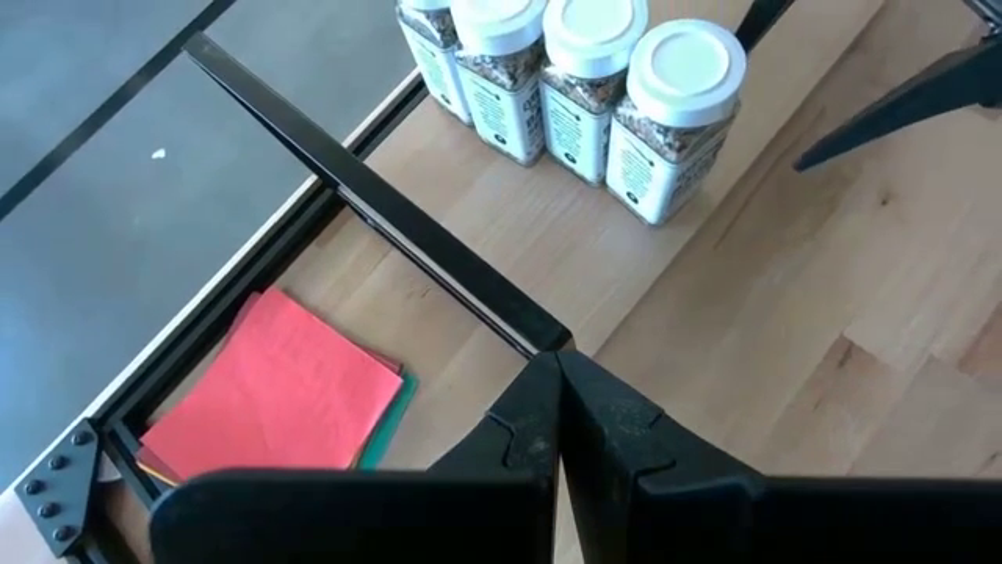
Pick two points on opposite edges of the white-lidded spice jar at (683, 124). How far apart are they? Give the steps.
Real size ~ 4.8 cm
Edge pixels: (620, 104), (724, 137)
Size in the image = sqrt((724 - 620)**2 + (137 - 104)**2) = 109 px
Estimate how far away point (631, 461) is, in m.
0.061
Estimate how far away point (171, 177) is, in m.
1.443
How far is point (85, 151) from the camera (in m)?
1.526
